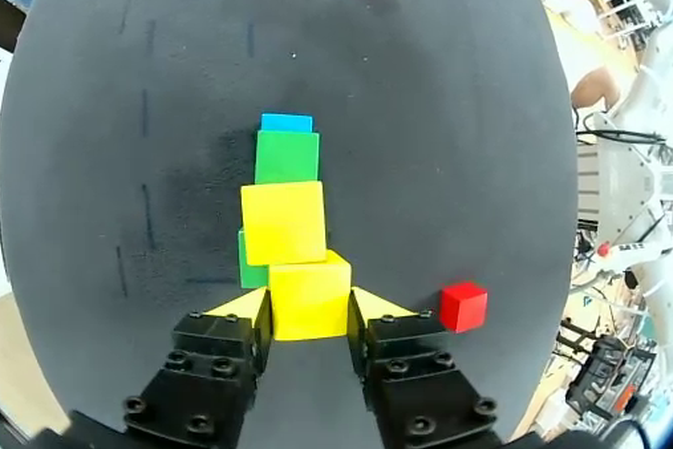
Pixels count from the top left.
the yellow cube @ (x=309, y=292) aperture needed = 3.1 centimeters
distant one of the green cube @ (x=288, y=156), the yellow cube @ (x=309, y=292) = the green cube
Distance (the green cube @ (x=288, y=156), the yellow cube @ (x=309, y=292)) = 6.4 centimeters
